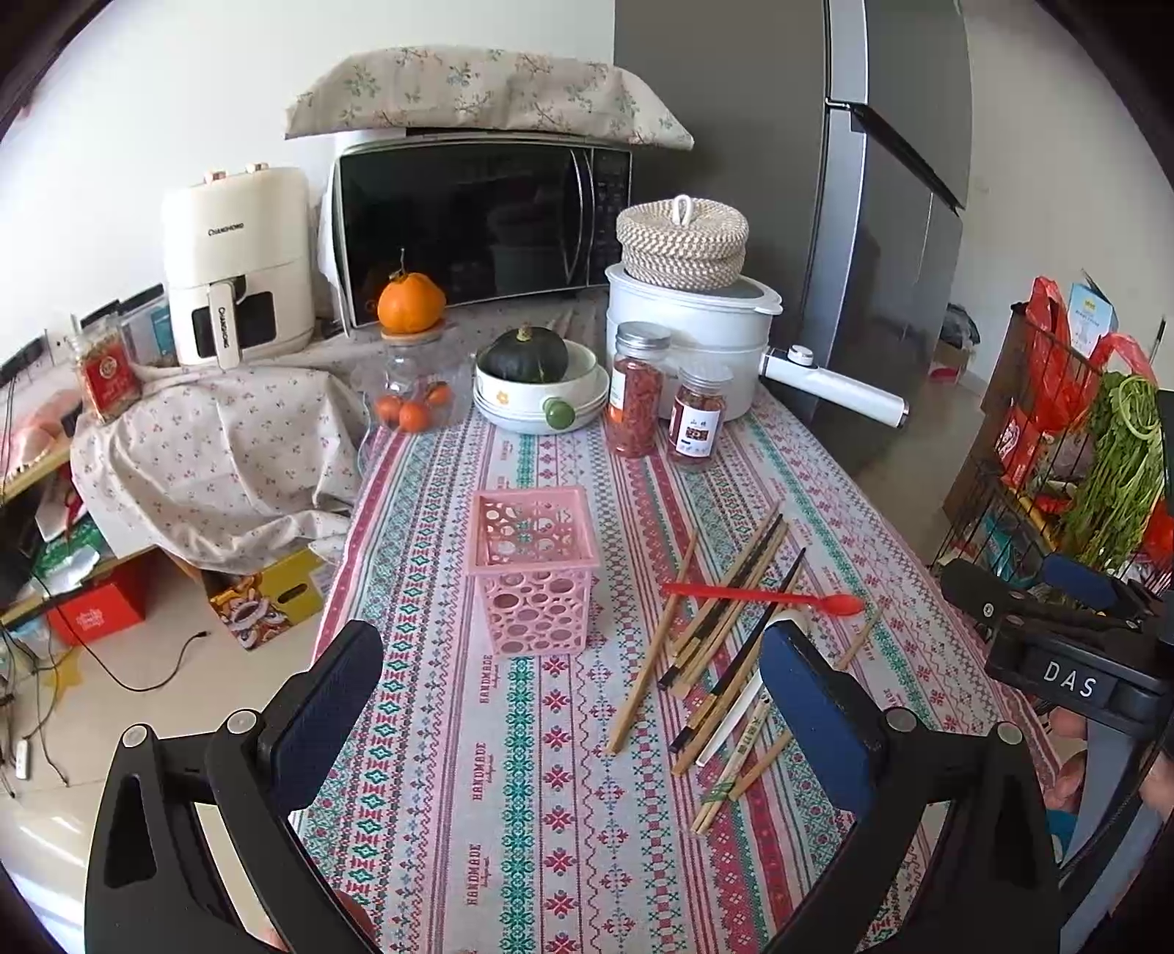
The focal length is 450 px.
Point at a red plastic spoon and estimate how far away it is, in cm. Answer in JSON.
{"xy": [837, 604], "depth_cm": 34.4}
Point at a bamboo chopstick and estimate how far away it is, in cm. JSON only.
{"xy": [625, 717], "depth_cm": 26.9}
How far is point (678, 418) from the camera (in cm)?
47.3
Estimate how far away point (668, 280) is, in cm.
46.8
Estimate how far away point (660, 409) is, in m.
0.54
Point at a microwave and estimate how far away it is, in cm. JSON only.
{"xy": [491, 213], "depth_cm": 53.5}
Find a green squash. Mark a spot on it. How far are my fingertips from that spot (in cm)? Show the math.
Where the fingertips would meet: at (573, 612), depth ~ 13.1 cm
Green squash: at (527, 356), depth ~ 50.7 cm
Ahead = object depth - fingertip depth = 50.7 - 13.1 = 37.6 cm
Right of the fingertips ~ -5.3 cm
Down from the fingertips ~ -19.7 cm
Straight-line distance = sqrt(ahead**2 + right**2 + down**2) = sqrt(37.6**2 + (-5.3)**2 + (-19.7)**2) = 42.8 cm
